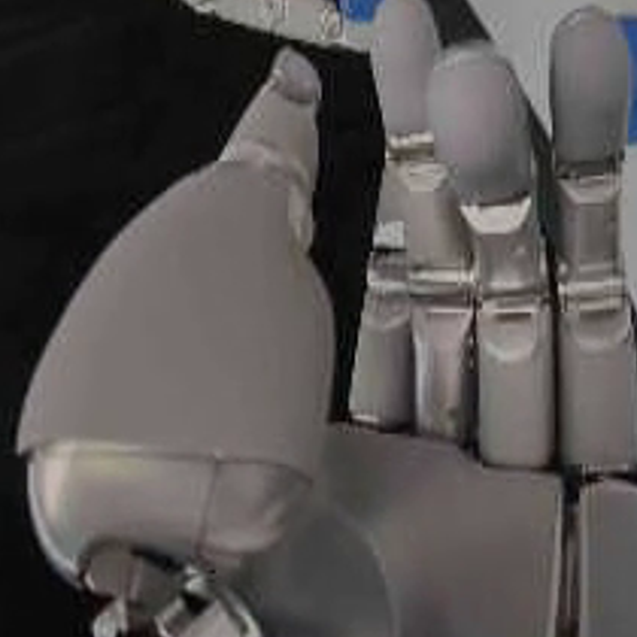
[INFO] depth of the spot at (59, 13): 95 cm
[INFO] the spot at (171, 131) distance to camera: 76 cm
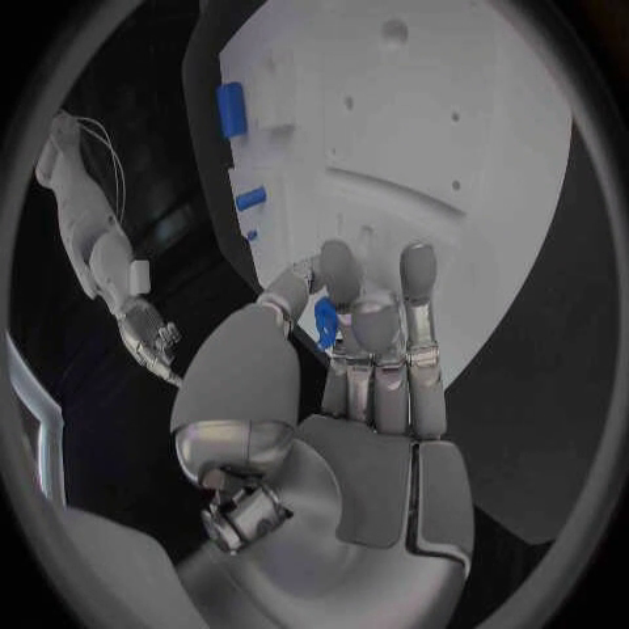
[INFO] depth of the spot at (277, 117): 12 cm
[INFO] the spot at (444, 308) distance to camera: 11 cm
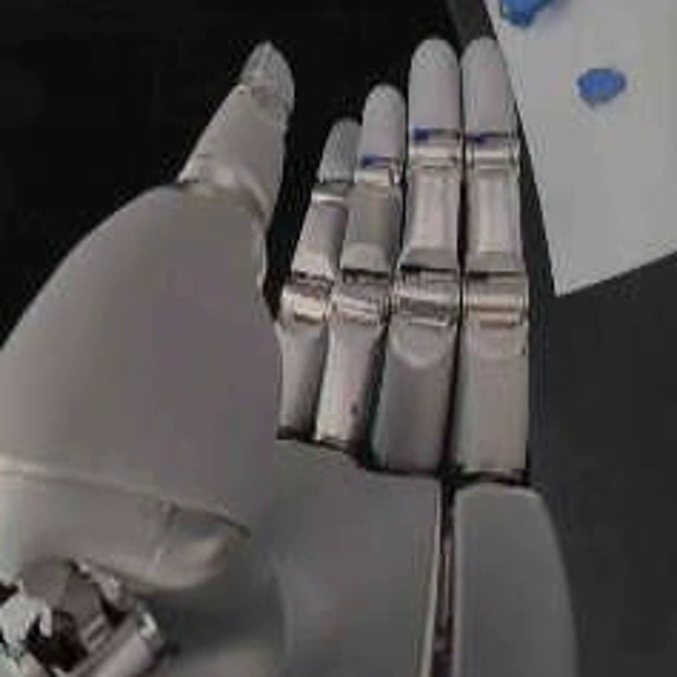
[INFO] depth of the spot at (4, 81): 52 cm
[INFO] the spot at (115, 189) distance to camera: 55 cm
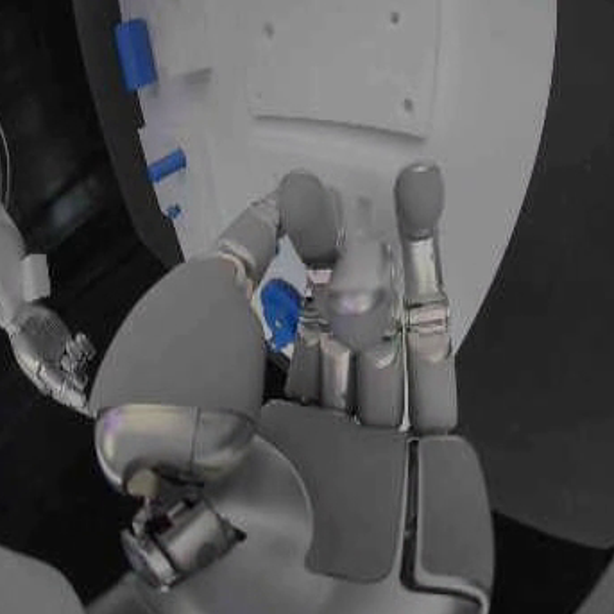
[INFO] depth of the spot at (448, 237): 11 cm
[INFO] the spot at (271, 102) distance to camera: 12 cm
